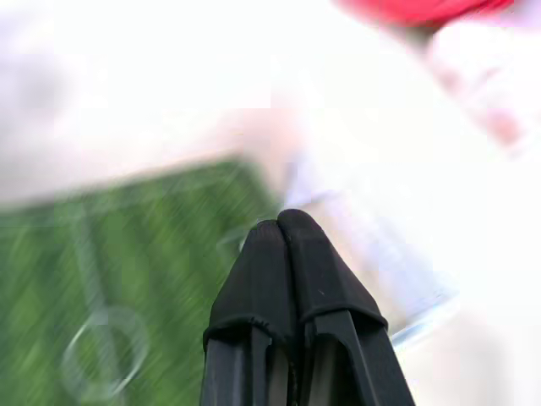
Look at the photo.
**What's the depth of pixel (x=281, y=260) in this frame? Tell me briefly.**
Estimated at 6.9 centimeters.

**How much distance separates the camera from pixel (x=308, y=198)? Tell me briefly.**
Around 24.2 centimeters.

**How far away from the viewer does pixel (x=300, y=228) sit? Tell me briefly.**
Looks like 7.7 centimeters.

